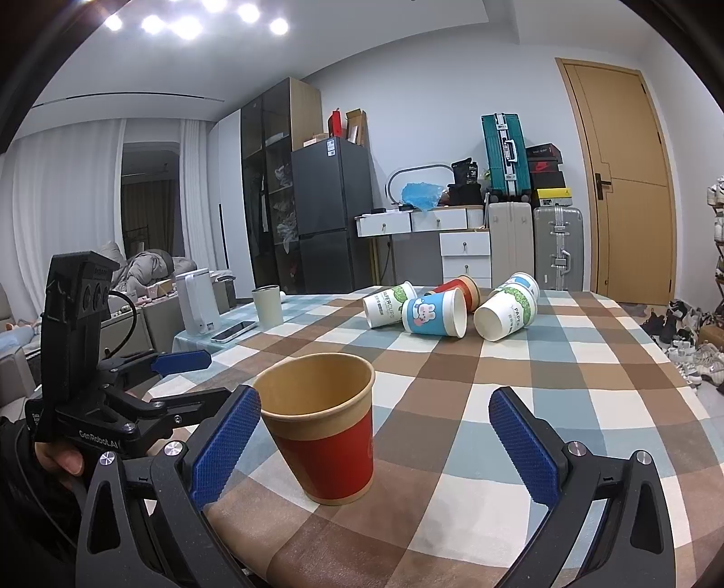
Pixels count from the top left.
- the red cup seen at (324, 430) depth from viewpoint (inches): 4.9
- distance from camera to the point at (507, 222) (inches): 62.9
- the point at (383, 139) camera distance (inches): 87.4
- camera range to the point at (573, 128) (inches): 57.2
- the point at (518, 375) z distance from camera (inches): 10.9
- Distance (the red cup seen at (324, 430), the point at (507, 222)) (inches): 72.5
- range to the point at (245, 188) (inches): 100.5
